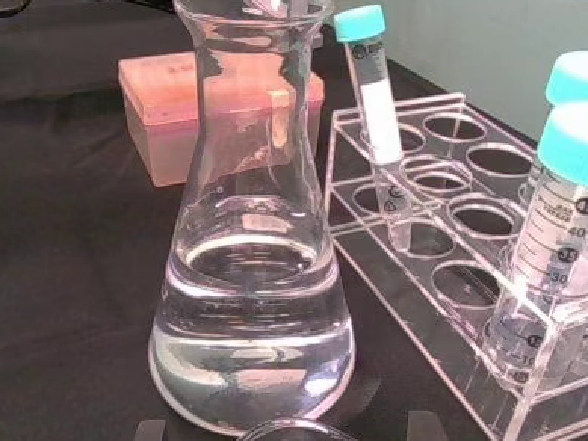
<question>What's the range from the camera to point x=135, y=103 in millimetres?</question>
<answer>358 mm</answer>
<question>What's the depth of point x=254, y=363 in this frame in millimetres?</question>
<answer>203 mm</answer>
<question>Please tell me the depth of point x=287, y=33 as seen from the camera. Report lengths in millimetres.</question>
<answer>154 mm</answer>
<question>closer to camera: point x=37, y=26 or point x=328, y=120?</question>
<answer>point x=328, y=120</answer>
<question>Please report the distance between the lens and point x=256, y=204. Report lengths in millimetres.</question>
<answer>193 mm</answer>
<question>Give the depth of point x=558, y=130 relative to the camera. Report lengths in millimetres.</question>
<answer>173 mm</answer>
